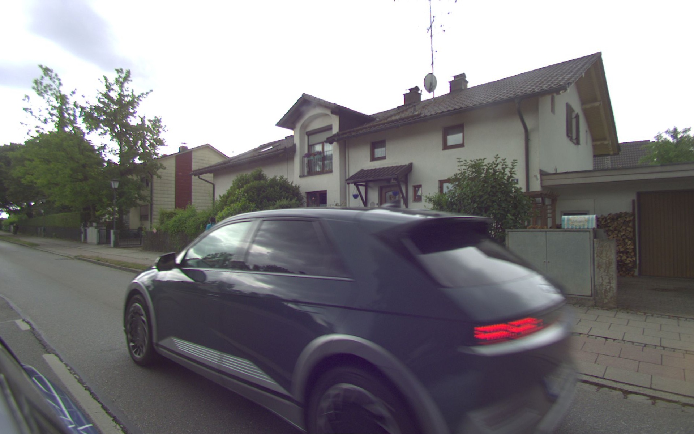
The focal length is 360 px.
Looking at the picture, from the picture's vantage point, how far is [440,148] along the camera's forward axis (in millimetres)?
12517

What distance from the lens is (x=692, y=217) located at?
30.4ft

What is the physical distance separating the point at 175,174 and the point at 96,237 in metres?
8.89

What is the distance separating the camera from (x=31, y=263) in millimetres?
14603

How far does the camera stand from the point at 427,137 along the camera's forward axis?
12844mm

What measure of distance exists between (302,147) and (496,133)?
29.6 feet

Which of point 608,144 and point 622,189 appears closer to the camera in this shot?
point 622,189

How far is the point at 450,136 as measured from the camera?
491 inches

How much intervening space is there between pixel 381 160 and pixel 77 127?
74.3 ft

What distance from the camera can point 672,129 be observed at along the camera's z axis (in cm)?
2321

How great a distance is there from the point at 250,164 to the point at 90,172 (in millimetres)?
19301

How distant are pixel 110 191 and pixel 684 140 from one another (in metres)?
38.6

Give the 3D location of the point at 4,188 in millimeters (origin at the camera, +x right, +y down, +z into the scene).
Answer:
(-46838, -3737, 50118)

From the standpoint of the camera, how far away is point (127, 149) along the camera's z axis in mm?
31583

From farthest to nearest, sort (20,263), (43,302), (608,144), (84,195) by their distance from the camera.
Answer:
(84,195) > (608,144) > (20,263) > (43,302)

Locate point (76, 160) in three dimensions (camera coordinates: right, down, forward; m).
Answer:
(-18.39, -3.75, 25.06)

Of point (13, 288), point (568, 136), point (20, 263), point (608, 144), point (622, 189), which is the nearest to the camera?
point (13, 288)

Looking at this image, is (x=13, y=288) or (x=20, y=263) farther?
(x=20, y=263)

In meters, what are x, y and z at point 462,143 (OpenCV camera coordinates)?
(4.09, -2.41, 12.25)

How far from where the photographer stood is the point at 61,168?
80.6ft

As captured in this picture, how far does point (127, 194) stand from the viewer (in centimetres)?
2654

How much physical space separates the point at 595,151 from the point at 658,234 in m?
9.46

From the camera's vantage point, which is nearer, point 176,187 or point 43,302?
point 43,302
